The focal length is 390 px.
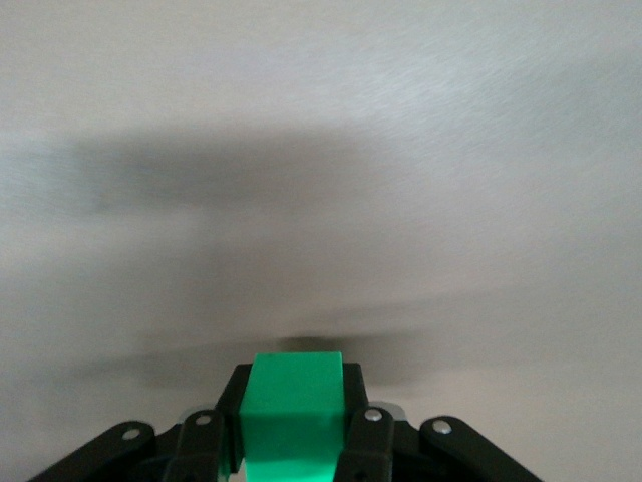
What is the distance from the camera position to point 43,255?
160 mm

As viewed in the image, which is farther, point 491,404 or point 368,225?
point 491,404

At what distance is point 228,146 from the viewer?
15.0 centimetres

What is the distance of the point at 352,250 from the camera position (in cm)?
16.2

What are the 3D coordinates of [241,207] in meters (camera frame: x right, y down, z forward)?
(-0.033, -0.014, 0.156)

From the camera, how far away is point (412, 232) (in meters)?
0.16

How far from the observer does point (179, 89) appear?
144 millimetres

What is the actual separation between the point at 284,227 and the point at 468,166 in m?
0.08

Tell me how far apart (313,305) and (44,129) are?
0.13 metres

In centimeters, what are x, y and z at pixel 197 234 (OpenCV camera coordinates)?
(-5.2, -0.3, 15.9)

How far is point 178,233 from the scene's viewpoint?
0.16m

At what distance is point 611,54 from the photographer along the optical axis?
143mm

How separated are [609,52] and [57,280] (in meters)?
0.24

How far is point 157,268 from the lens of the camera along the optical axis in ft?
0.53

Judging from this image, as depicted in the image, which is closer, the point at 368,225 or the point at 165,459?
the point at 165,459

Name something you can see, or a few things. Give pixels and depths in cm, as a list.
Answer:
- green cube [292,412]: 12.3 cm

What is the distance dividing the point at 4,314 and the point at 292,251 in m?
0.13
